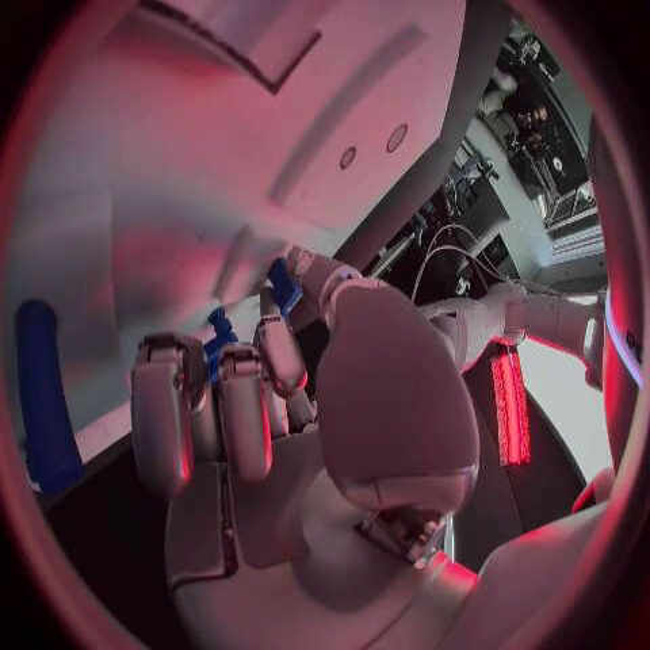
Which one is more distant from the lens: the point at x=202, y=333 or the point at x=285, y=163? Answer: The point at x=202, y=333.
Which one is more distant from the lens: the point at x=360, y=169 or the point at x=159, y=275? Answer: The point at x=360, y=169.
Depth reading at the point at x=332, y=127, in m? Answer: 0.069 m.
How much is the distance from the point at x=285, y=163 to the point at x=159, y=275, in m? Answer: 0.074 m.
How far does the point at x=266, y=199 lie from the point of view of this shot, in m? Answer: 0.084 m.
